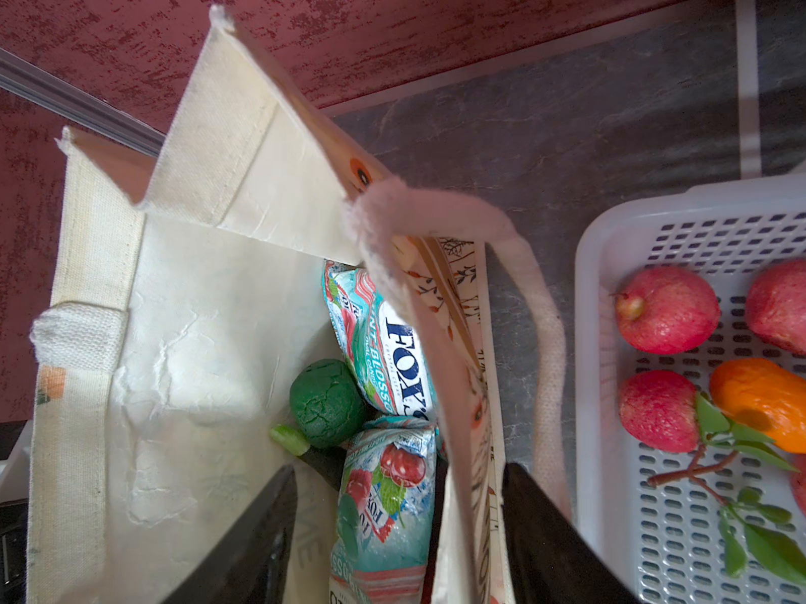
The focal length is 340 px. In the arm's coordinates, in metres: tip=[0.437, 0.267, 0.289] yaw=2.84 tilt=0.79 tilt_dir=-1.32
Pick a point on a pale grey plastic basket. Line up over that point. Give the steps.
Pale grey plastic basket: at (724, 229)
Spot straight below the gripper: (520, 397)
Error right in the picture ~ 0.141 m
Error up in the picture ~ 0.109 m
Picture right, in the arm's axes = (cos(yaw), sin(yaw)) = (cos(2.84), sin(2.84)) = (-0.955, 0.297)
Picture up, in the arm's axes = (-sin(yaw), cos(yaw)) = (-0.297, -0.955)
Move = error right * picture right + error up * picture up = 0.141 * (-0.955, 0.297) + 0.109 * (-0.297, -0.955) = (-0.167, -0.062) m
Target = tip + move = (0.437, 0.267) + (-0.167, -0.062) = (0.270, 0.205) m
Distance to move = sqrt((-0.167)**2 + (-0.062)**2) = 0.178 m
Lined up before the move (within 0.02 m)? 0.178 >= 0.02, so no
